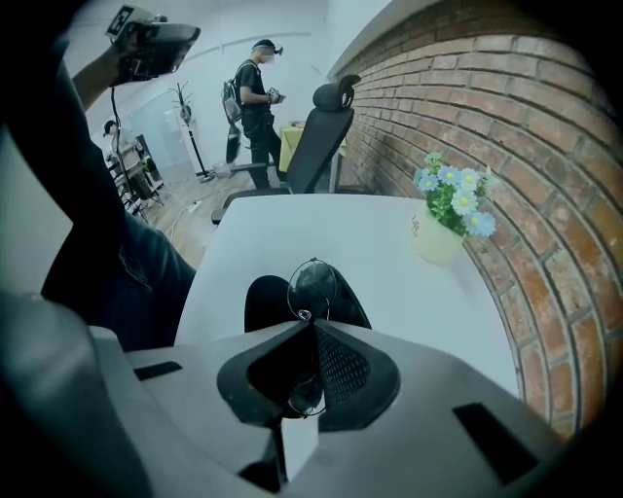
The z-distance from the camera to the potted blue-and-white flowers near column 445, row 210 is 17.8 cm.
The z-distance from the camera to the point at column 208, row 180 is 202.9 cm.
As the crow flies, the point at column 298, row 265 to the potted blue-and-white flowers near column 445, row 210 is 25.3 cm.
